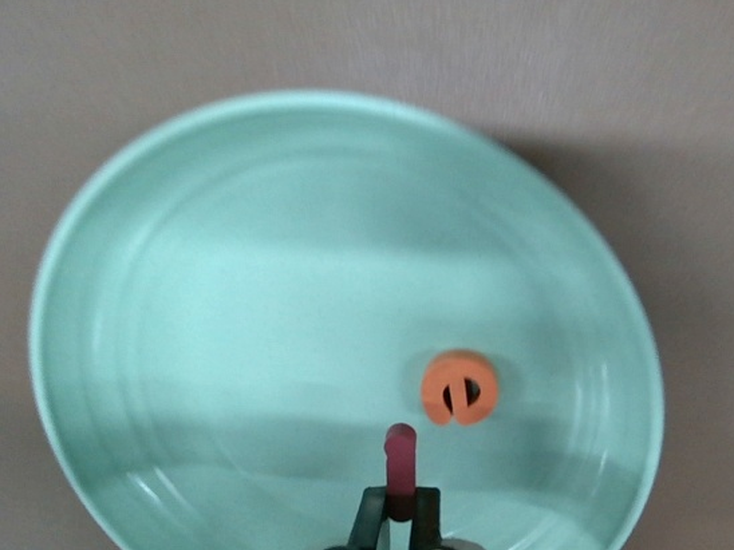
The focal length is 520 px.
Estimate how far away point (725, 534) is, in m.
0.194
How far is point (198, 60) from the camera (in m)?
0.149
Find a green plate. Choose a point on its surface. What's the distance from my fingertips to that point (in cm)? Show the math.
Where the fingertips would meet: at (400, 517), depth ≈ 16.4 cm
Green plate: at (161, 262), depth ≈ 16.3 cm
Ahead = object depth - fingertip depth = 16.3 - 16.4 = -0.1 cm
Right of the fingertips ≈ -7.5 cm
Down from the fingertips ≈ -8.1 cm
Distance = sqrt(ahead^2 + right^2 + down^2) = sqrt((-0.1)^2 + (-7.5)^2 + (-8.1)^2) = 11.0 cm
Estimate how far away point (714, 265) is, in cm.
15.9
